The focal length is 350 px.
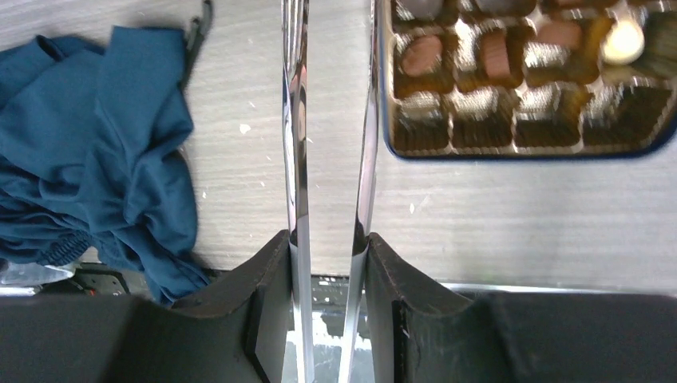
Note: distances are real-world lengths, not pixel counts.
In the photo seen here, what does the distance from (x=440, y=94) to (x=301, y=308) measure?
18.0 cm

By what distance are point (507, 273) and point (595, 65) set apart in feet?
0.736

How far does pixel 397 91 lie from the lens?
0.242 m

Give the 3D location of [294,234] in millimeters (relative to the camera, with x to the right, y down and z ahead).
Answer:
(-14, 14, 123)

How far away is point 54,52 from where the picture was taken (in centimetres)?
32.4

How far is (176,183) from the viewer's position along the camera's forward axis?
0.370 meters

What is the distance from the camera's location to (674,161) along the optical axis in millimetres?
274

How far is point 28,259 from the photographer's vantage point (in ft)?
1.411

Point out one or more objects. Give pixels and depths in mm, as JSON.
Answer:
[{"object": "navy cloth", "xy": [96, 136], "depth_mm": 340}, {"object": "box", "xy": [511, 153], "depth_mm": 248}]

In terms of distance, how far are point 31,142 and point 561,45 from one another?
46.2 cm

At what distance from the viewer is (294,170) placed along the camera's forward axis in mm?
111

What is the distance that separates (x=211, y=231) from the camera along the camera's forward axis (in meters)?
0.428

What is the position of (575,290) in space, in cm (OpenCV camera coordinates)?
(25.2, 9.9, 35.7)

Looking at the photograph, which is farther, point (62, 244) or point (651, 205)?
point (62, 244)

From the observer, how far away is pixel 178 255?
430 millimetres

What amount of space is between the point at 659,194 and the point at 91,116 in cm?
52.2

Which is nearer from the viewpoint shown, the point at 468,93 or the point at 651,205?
the point at 468,93

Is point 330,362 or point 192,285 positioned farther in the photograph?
point 330,362
